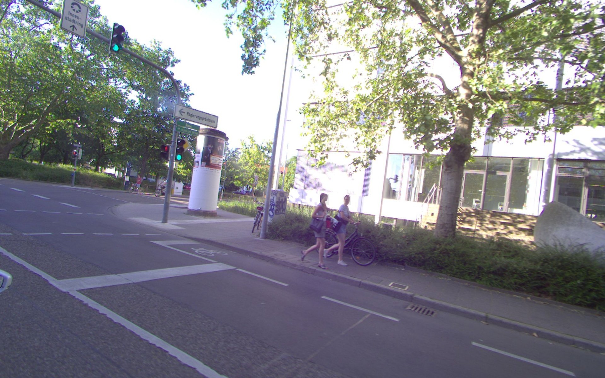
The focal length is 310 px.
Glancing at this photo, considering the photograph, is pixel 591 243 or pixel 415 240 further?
pixel 415 240

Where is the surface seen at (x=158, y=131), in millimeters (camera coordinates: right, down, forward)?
(-18282, -8014, 39067)

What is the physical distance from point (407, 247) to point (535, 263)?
2.79 meters

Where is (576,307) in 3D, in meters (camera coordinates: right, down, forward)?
(5.54, 2.16, 6.32)

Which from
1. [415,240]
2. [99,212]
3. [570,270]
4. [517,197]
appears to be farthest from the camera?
[517,197]

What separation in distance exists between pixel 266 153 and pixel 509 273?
4960cm

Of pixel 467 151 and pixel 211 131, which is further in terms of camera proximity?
pixel 211 131

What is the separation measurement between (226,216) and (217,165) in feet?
8.89

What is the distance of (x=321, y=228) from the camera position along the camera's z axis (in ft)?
24.1

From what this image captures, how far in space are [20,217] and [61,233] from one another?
2529mm

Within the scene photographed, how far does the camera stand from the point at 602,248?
21.3ft

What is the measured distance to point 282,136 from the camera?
21.6m

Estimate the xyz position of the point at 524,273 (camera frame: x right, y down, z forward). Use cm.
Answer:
(484, 159, 681)

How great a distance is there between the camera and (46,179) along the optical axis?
26.2m

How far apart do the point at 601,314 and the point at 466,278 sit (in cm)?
240

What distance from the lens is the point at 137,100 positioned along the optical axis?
118 feet

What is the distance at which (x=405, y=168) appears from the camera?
21901 mm

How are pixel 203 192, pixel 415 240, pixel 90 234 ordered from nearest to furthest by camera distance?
pixel 90 234
pixel 415 240
pixel 203 192

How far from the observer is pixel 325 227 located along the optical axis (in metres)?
7.66

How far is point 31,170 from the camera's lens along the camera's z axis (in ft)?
90.5

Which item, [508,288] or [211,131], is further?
[211,131]

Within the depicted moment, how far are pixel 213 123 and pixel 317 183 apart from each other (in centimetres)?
1281

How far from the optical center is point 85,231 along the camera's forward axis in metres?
8.00
